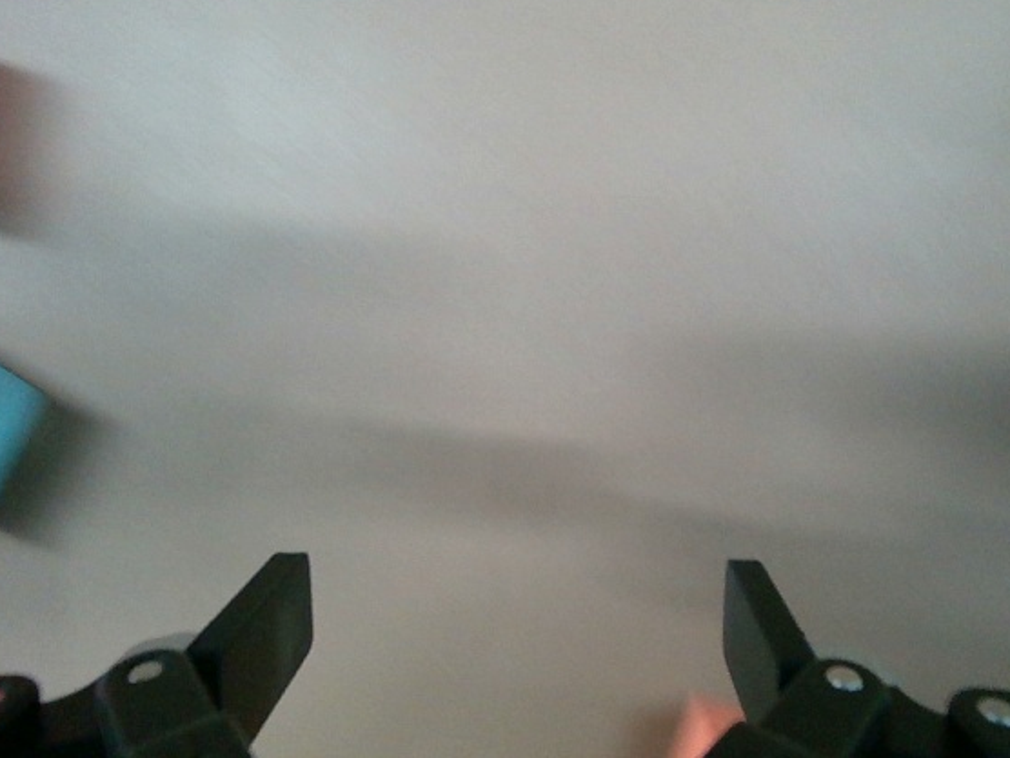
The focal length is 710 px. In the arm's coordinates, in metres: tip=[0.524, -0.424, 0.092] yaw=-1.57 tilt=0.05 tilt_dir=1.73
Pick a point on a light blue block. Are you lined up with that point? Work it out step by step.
Light blue block: at (9, 408)
Where the gripper would land: (548, 470)
Gap right in the image ≈ -0.200 m
Gap up in the image ≈ 0.028 m
Image right, in the arm's axes = (cos(yaw), sin(yaw)) = (cos(-1.57), sin(-1.57)) = (0.001, -1.000)
Image up, in the arm's axes = (-sin(yaw), cos(yaw)) = (1.000, 0.001)
Move = gap right * image right + gap up * image up = -0.200 * (0.001, -1.000) + 0.028 * (1.000, 0.001) = (0.028, 0.200) m
New position = tip + move = (0.524, -0.424) + (0.028, 0.200) = (0.552, -0.224) m
Distance to move = sqrt(0.028^2 + 0.200^2) = 0.202 m
Lined up (within 0.02 m)? 0.202 >= 0.02, so no
